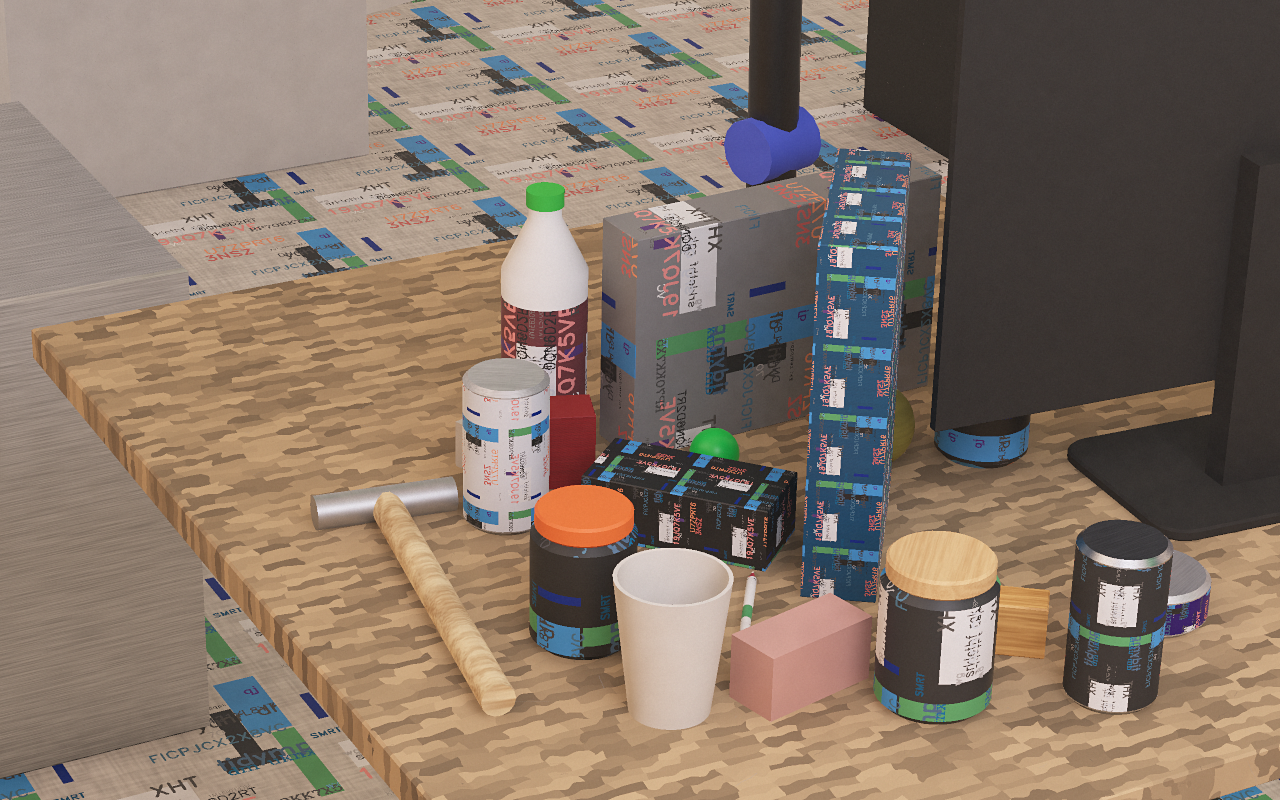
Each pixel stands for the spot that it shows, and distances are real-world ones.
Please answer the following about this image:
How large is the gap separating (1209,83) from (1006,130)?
0.172 m

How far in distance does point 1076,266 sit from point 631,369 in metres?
0.364

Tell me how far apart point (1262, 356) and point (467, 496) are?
0.623 meters

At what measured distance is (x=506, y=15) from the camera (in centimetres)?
575.1

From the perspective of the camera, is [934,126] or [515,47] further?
[515,47]

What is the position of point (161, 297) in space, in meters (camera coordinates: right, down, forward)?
(-0.506, -0.108, 3.231)

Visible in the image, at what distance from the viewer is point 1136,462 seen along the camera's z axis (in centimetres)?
243.8

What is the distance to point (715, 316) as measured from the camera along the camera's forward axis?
7.971 ft

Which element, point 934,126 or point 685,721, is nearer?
point 685,721

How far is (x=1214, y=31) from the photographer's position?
225.0cm

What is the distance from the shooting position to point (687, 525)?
7.518 ft

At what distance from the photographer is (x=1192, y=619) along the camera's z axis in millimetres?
2205

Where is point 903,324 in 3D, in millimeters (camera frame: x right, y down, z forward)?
(219, -63, 2538)

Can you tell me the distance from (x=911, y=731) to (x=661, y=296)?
465 millimetres

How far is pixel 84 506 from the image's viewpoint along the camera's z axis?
328.7cm

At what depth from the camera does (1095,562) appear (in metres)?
2.066

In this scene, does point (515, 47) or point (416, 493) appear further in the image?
point (515, 47)
